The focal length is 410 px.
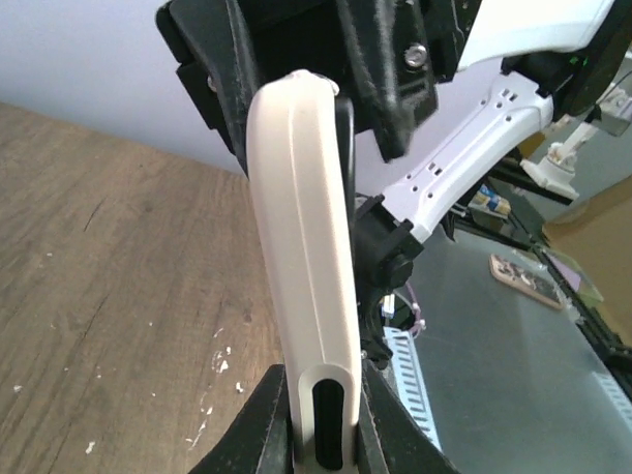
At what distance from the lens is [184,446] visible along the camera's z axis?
33.6 cm

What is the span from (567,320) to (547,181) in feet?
2.341

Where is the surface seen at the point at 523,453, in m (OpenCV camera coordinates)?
(0.240, 0.250, 0.460)

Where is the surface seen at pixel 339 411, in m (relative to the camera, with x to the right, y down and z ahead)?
(0.004, 0.029, 0.066)

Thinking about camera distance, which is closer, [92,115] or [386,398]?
[386,398]

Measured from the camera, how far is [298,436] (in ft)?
0.197

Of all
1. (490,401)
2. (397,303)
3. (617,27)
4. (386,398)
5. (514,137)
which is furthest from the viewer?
(397,303)

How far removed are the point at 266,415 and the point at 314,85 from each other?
0.176ft

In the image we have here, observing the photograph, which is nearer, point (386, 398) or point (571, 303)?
point (386, 398)

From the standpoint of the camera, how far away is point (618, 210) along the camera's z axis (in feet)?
9.750

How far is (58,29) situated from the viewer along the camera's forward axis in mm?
606

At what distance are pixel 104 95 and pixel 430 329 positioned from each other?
633mm

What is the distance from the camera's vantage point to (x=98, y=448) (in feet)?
1.023

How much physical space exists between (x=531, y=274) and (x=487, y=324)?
24.1cm

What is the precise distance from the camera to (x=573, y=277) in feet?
3.754

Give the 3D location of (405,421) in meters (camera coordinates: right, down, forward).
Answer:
(0.014, 0.030, 0.064)

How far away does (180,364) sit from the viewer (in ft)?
1.285

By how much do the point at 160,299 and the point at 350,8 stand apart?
403mm

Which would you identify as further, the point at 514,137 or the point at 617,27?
the point at 514,137

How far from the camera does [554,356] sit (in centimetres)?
63.0

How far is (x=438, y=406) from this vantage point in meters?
0.466

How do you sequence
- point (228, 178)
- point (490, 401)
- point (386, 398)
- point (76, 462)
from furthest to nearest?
point (228, 178), point (490, 401), point (76, 462), point (386, 398)

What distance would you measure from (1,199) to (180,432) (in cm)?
34.7
